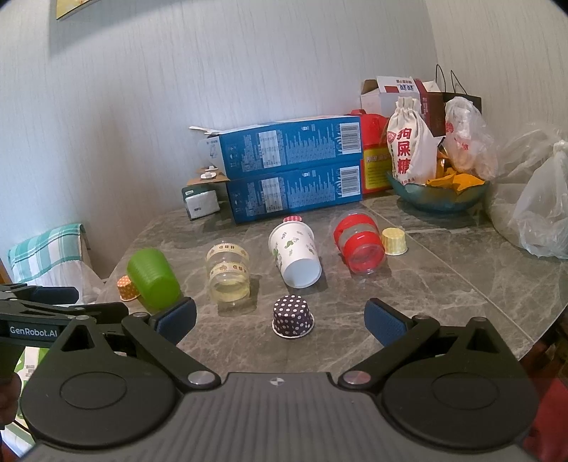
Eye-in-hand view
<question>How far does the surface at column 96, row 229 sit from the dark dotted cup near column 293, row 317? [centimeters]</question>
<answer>83.1</answer>
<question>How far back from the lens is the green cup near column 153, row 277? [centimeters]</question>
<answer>33.5</answer>
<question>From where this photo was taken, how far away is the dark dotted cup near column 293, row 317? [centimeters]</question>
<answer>27.4</answer>
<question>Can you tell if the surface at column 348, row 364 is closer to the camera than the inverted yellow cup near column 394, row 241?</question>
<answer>yes</answer>
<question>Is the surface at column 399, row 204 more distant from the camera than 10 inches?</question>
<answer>yes</answer>
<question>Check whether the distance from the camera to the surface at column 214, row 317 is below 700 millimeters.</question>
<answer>yes</answer>
